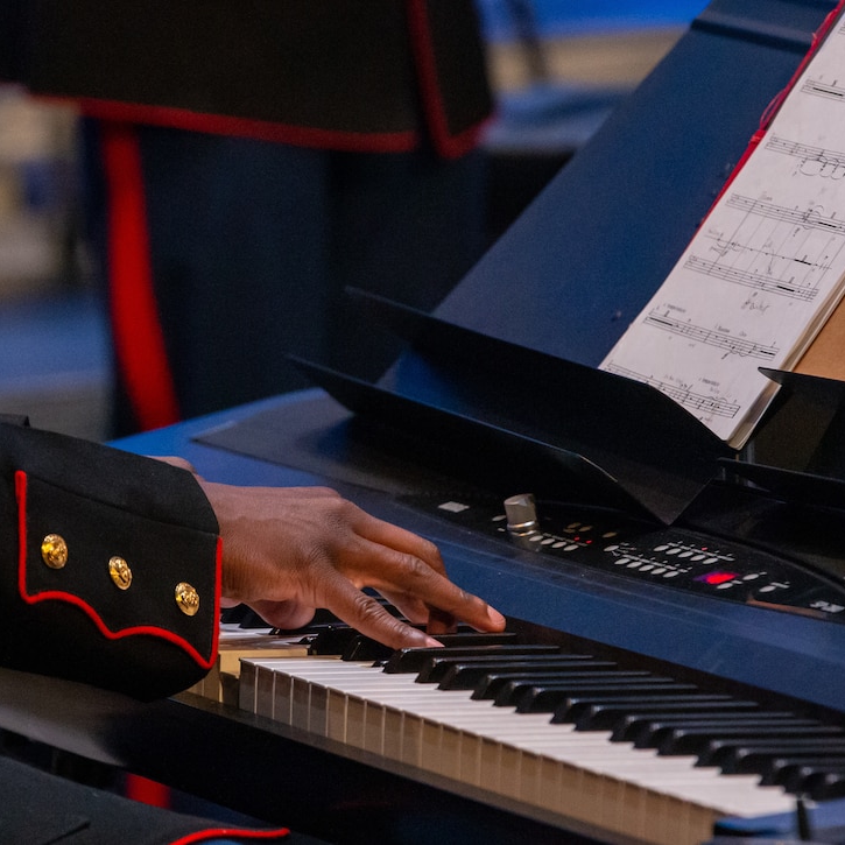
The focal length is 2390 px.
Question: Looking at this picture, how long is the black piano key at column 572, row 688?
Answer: 0.1 m.

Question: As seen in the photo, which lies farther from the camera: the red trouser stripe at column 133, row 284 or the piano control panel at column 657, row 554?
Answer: The red trouser stripe.

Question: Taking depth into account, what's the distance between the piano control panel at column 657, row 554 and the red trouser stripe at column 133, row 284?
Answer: 0.9 m.

